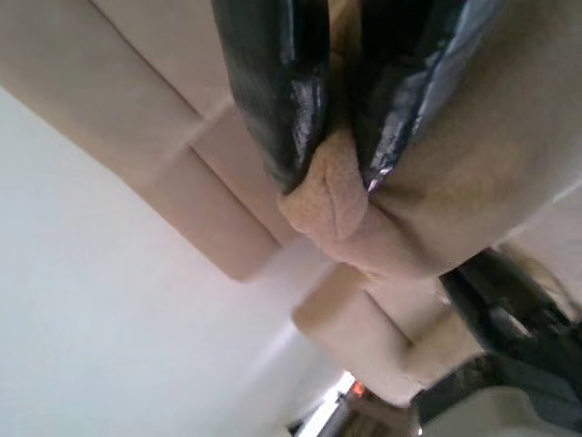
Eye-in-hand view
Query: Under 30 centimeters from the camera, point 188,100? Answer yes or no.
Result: no
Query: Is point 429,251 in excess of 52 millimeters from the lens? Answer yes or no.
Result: yes
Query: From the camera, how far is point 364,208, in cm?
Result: Around 8.4 centimeters.
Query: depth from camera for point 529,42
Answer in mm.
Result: Around 85 millimeters.
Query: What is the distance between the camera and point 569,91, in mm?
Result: It's 92 millimeters away.
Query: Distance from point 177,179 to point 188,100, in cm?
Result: My estimate is 27.6 centimeters.
